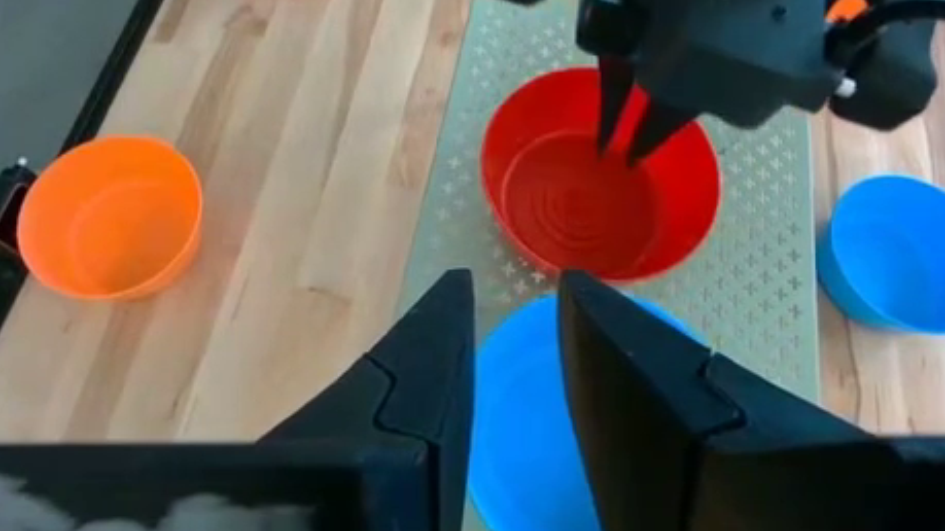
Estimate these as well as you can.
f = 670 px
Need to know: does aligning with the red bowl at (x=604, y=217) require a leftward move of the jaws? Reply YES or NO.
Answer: NO.
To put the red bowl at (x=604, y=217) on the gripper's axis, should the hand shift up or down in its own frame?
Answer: down
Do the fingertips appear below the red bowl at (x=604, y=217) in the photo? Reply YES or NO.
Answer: YES.
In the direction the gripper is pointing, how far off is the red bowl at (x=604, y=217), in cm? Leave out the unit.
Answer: 22.8
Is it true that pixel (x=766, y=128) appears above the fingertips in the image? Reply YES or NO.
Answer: YES.
